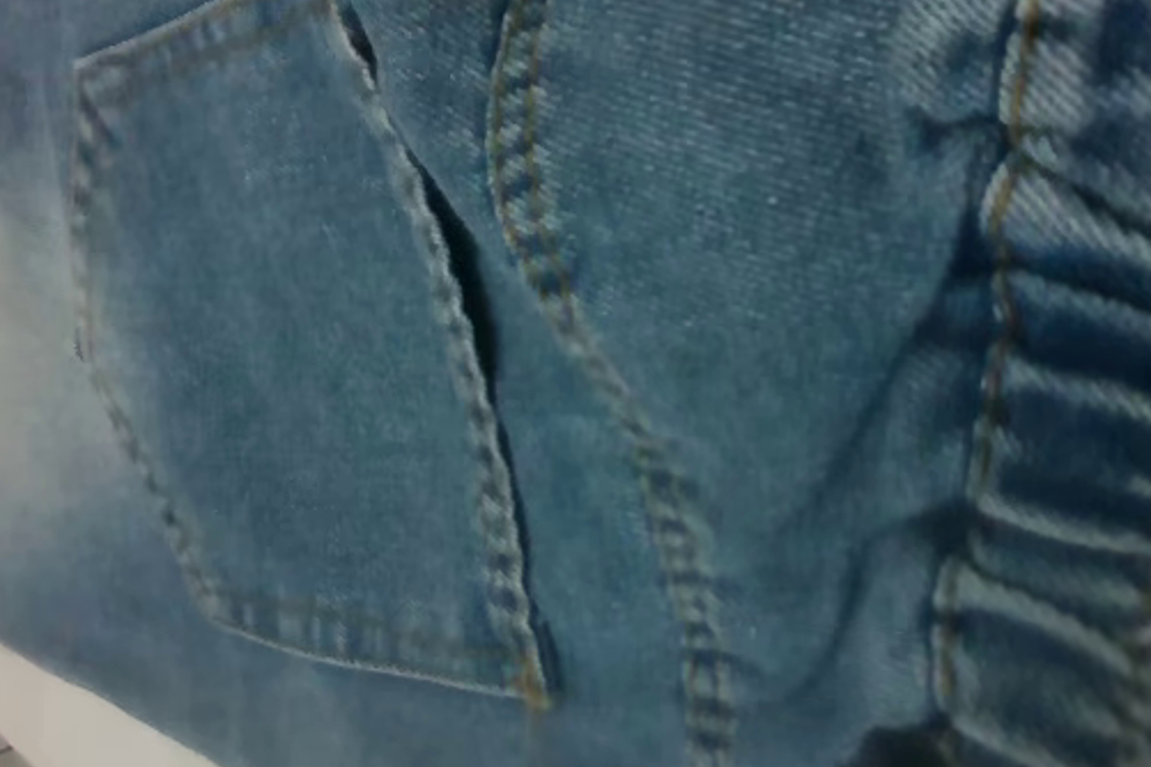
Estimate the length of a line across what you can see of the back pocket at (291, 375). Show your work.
Physical span ≈ 12.3 cm
Edges: (166, 25), (398, 671)
Span in the image = √((398 − 166)² + (671 − 25)²) = 686 px
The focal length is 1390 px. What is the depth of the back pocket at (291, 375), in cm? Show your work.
Distance = focal length × physical span / span in the image = 1390 × 12.3 / 686 = 24.9 cm
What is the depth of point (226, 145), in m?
0.248
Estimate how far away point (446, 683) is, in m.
0.245
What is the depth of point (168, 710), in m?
0.332
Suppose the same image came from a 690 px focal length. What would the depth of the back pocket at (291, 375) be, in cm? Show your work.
Distance = focal length × physical span / span in the image = 690 × 12.3 / 686 = 12.4 cm
